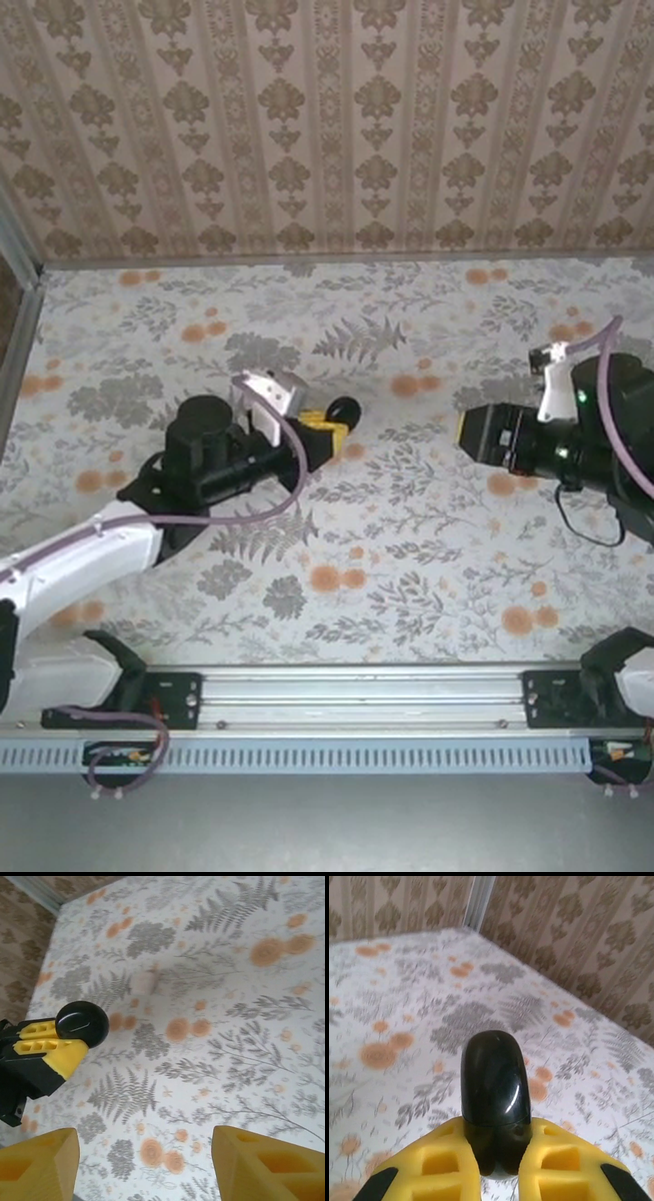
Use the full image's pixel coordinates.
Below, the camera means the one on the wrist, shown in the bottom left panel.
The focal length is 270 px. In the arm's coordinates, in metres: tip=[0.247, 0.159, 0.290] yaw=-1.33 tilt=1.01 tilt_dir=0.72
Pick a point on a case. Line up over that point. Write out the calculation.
Case: at (83, 1024)
Where the gripper would land: (288, 1144)
Error right in the picture ≈ -0.107 m
Error up in the picture ≈ 0.100 m
Picture right, in the arm's axes = (cos(yaw), sin(yaw)) = (cos(-1.33), sin(-1.33)) = (0.238, -0.971)
Picture up, in the arm's axes = (-sin(yaw), cos(yaw)) = (0.971, 0.238)
Move = error right × picture right + error up × picture up = -0.107 × (0.238, -0.971) + 0.100 × (0.971, 0.238) = (0.072, 0.128) m
New position = tip + move = (0.247, 0.159) + (0.072, 0.128) = (0.319, 0.287) m
Length of the move = √(0.072² + 0.128²) = 0.147 m
Lined up already (within 0.02 m)? 0.147 ≥ 0.02, so no
